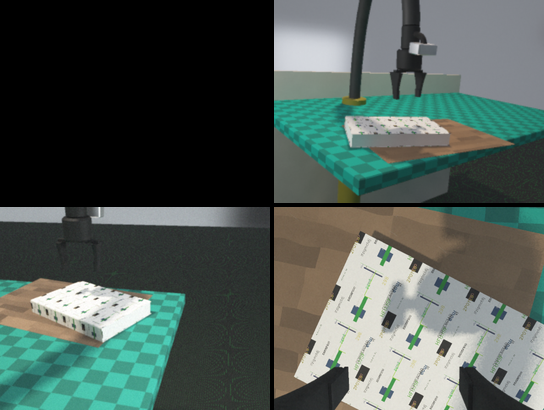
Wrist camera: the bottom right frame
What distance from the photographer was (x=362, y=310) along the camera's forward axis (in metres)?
0.175

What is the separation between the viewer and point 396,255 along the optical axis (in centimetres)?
16.9

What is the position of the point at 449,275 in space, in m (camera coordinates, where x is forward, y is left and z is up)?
(0.195, -0.044, 0.035)

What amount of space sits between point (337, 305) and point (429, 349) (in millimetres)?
96

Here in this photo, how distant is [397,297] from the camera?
171 mm

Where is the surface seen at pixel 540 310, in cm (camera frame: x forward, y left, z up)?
(18.9, -14.0, -0.2)

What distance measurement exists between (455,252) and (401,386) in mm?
145

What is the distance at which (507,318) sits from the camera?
0.164m

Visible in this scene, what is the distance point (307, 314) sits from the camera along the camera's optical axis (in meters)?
0.211

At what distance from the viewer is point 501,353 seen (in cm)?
16.7

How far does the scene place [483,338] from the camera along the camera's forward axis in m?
0.167

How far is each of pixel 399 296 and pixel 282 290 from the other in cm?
13.7

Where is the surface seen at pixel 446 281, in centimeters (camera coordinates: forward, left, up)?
(16.6, -3.4, 2.5)

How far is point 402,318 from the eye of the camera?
0.565ft

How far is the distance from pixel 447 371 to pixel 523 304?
10.8 cm

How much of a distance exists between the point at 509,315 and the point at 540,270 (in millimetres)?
69

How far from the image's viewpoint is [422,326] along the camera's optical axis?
171 millimetres
